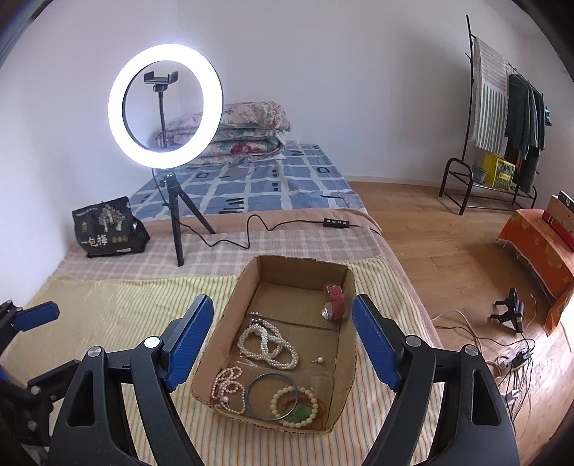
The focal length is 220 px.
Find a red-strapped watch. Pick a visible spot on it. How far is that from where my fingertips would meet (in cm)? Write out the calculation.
Where the fingertips would meet: at (284, 299), depth ≈ 12.9 cm
Red-strapped watch: at (334, 303), depth ≈ 29.4 cm
Forward = object depth − fingertip depth = 29.4 − 12.9 = 16.5 cm
Right of the fingertips ≈ 7.1 cm
Down from the fingertips ≈ 5.4 cm
Distance = √(forward² + right² + down²) = √(16.5² + 7.1² + 5.4²) = 18.8 cm
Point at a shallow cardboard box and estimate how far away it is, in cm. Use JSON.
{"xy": [237, 298], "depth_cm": 31.8}
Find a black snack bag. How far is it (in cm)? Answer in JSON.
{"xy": [108, 229], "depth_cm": 44.9}
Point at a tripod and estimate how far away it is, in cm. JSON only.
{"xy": [174, 190], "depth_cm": 43.1}
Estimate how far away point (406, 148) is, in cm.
150.3
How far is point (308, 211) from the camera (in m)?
0.62
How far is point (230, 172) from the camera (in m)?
0.99
